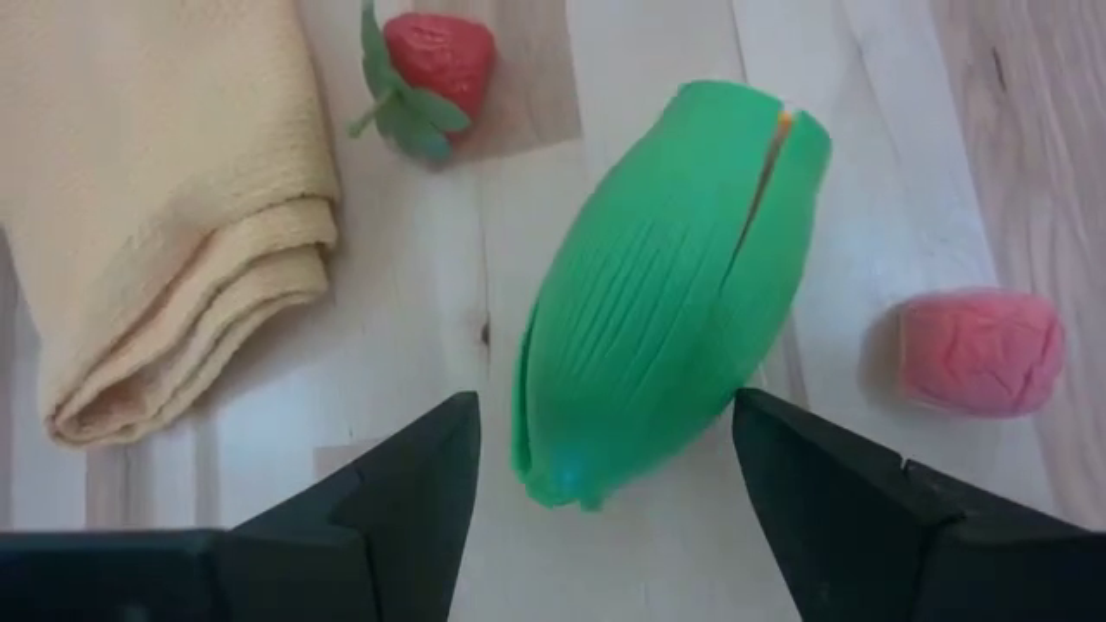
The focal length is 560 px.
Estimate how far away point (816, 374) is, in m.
0.130
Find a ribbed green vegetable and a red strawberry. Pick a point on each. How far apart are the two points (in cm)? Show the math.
Ribbed green vegetable: pixel (662, 303), depth ≈ 9.6 cm
Red strawberry: pixel (439, 44), depth ≈ 13.6 cm
Offset in the image plane ≈ 7.9 cm
Depth offset = 13.6 − 9.6 = 4.0 cm
Straight-line distance = √(offset in the image plane² + depth offset²) = √(7.9² + 4.0²) = 8.9 cm
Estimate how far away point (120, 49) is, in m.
0.174
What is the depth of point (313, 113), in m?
0.157
